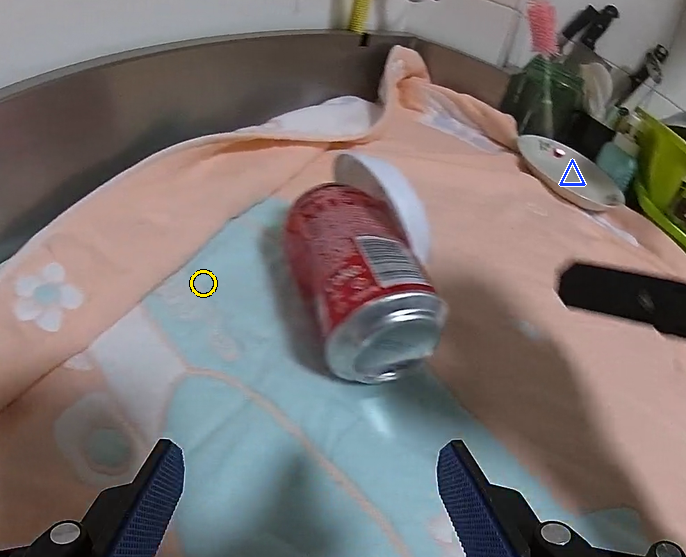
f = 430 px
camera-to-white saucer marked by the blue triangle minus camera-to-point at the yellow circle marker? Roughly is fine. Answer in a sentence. It's 35 centimeters farther away.
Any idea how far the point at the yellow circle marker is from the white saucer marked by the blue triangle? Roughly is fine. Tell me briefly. 59 centimeters
